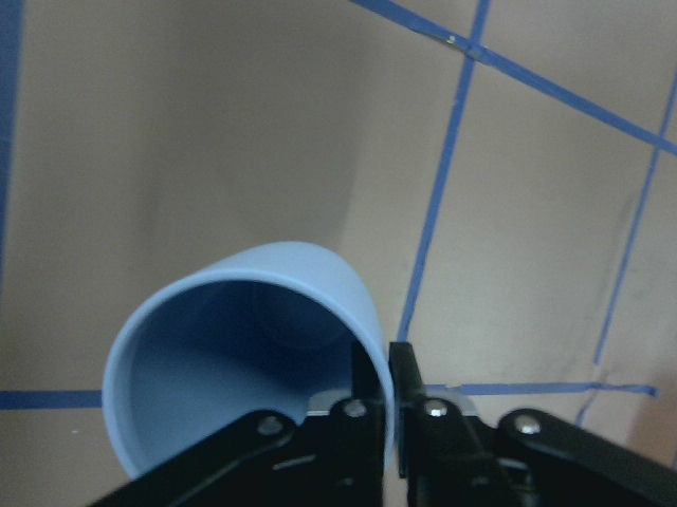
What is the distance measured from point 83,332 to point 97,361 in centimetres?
1.8

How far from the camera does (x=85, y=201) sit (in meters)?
0.23

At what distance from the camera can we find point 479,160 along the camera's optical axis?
344 millimetres

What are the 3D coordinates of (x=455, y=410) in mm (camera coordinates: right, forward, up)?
(24, 110, -35)

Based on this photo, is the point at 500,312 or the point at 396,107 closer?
the point at 396,107

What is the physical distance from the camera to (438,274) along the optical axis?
1.148 feet

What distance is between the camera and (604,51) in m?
0.38

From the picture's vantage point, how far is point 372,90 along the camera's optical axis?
290 millimetres

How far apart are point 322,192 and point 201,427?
0.513 ft

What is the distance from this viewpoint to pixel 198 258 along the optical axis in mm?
262

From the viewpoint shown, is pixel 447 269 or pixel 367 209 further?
pixel 447 269

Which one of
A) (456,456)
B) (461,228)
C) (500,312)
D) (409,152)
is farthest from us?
(500,312)

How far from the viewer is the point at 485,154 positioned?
345mm

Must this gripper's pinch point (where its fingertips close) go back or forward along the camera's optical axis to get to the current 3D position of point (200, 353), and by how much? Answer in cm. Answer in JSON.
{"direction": "forward", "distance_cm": 2.8}

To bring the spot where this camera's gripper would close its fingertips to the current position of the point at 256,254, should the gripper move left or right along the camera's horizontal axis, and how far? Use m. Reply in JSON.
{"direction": "left", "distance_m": 0.048}

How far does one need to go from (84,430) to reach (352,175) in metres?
0.20

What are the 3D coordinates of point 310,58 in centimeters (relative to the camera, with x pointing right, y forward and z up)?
(-2.0, 26.6, 10.4)

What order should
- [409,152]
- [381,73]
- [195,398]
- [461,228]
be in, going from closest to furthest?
1. [195,398]
2. [381,73]
3. [409,152]
4. [461,228]

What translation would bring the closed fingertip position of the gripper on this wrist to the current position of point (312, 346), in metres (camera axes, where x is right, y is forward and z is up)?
(-0.029, 0.092, -0.010)

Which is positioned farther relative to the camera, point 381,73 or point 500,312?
point 500,312

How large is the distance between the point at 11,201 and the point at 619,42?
42.5 centimetres

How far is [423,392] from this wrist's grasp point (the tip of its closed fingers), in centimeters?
3.7

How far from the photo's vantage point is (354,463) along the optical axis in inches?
3.59

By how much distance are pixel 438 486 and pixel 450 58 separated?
280 mm

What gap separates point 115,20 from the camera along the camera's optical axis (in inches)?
8.53

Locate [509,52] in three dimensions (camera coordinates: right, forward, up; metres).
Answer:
(0.110, 0.335, 0.136)

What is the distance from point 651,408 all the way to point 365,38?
527mm
